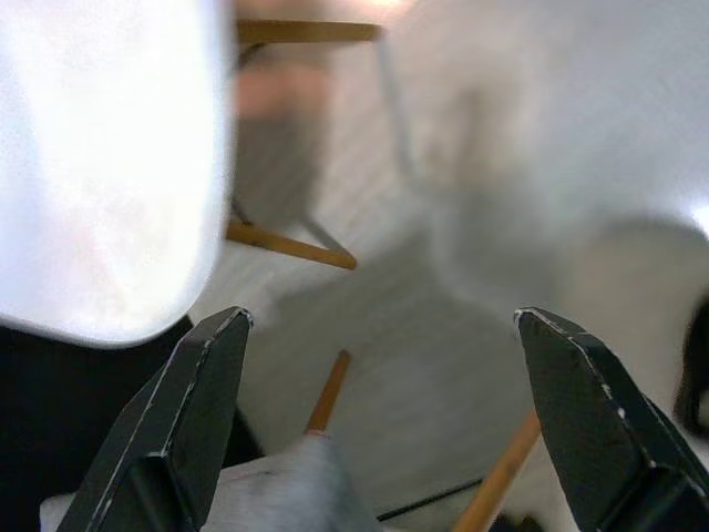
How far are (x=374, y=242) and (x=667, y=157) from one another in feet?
1.372

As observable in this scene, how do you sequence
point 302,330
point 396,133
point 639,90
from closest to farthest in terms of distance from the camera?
point 639,90, point 396,133, point 302,330

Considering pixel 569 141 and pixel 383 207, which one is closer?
pixel 569 141

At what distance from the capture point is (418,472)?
808 millimetres

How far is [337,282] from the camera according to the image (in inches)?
32.24

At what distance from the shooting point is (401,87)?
25.80 inches

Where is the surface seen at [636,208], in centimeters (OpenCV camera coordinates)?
(34.5, -7.2, 56.1)

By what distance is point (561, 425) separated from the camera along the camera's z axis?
8.8 centimetres

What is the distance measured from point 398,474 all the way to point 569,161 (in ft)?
1.994

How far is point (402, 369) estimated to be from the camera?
0.794 m

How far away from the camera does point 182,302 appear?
15.51 inches

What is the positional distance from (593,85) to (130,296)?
57.6cm

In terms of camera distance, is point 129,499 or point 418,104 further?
point 418,104

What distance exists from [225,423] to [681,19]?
0.631 metres

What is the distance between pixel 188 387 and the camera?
2.94 inches

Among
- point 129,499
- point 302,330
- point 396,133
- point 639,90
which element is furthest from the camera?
point 302,330

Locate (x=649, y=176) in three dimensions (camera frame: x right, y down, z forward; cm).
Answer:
(35.3, -10.9, 54.7)

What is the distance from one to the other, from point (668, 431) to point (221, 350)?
78 mm

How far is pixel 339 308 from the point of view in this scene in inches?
32.59

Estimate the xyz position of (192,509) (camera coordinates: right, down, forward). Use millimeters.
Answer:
(-27, 40, 73)

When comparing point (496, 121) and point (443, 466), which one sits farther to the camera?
point (443, 466)

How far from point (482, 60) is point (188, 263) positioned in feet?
1.501

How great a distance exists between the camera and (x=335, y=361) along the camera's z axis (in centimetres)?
80.4
